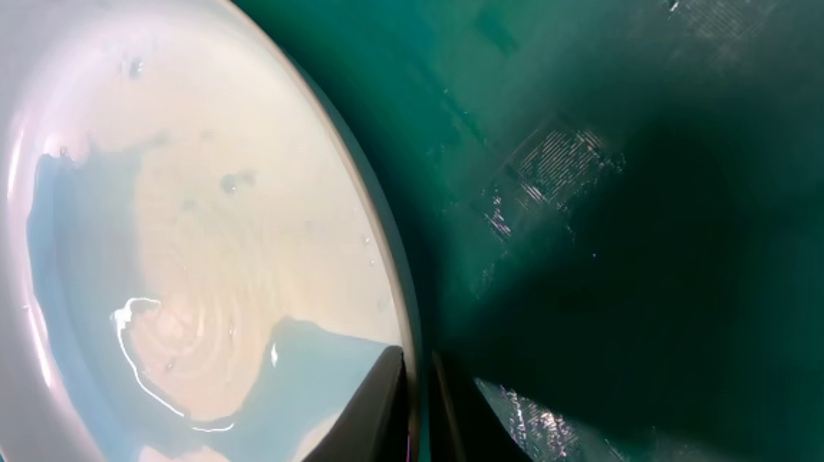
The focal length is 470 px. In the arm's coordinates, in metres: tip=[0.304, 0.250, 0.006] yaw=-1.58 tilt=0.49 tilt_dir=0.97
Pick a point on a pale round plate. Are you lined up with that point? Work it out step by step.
Pale round plate: pixel (185, 290)
Going straight down, the gripper lands at: (424, 362)
Error right in the picture ≈ -0.079 m
Error up in the picture ≈ 0.001 m
Picture right, in the arm's axes = (cos(yaw), sin(yaw)) = (cos(-1.58), sin(-1.58)) = (-0.009, -1.000)
Picture up, in the arm's axes = (-sin(yaw), cos(yaw)) = (1.000, -0.009)
Move = error right × picture right + error up × picture up = -0.079 × (-0.009, -1.000) + 0.001 × (1.000, -0.009) = (0.002, 0.079) m
Target = tip + move = (0.304, 0.250) + (0.002, 0.079) = (0.306, 0.329) m
Length of the move = √(0.002² + 0.079²) = 0.079 m
Lined up (within 0.02 m)? 0.079 ≥ 0.02, so no
